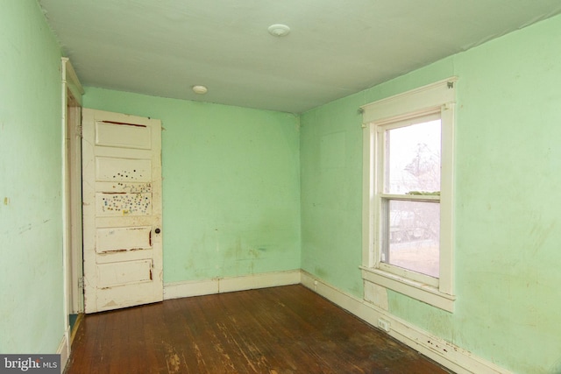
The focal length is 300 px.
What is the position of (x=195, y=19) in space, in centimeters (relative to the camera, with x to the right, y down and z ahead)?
(-53, -105, 189)

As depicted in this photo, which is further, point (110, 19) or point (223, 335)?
point (223, 335)

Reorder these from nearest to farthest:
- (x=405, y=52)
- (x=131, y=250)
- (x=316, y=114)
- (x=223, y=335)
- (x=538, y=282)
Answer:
(x=538, y=282)
(x=405, y=52)
(x=223, y=335)
(x=131, y=250)
(x=316, y=114)

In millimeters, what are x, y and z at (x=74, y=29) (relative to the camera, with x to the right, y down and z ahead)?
(-1397, -1072, 2043)

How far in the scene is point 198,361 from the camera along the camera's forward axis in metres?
2.44

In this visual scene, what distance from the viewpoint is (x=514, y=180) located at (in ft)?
6.59

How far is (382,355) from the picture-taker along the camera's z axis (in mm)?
2543

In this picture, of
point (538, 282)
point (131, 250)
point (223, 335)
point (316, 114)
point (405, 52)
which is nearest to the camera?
point (538, 282)

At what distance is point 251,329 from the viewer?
2.99 m

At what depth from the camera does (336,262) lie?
146 inches

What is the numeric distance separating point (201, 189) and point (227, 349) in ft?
6.49

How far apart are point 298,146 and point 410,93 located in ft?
6.67

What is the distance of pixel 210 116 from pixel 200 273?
205cm

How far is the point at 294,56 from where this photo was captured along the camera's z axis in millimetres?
2447

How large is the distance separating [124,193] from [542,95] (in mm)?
3812

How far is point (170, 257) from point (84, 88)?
7.13 ft

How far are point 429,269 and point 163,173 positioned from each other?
3.09 meters

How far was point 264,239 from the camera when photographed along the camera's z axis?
430 centimetres

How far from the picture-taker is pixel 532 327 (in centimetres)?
191

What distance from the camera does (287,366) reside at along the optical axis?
93.6 inches

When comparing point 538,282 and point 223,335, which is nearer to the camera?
point 538,282

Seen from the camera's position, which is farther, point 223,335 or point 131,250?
point 131,250

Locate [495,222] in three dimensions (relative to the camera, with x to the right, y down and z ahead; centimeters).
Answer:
(151, 25, 211)
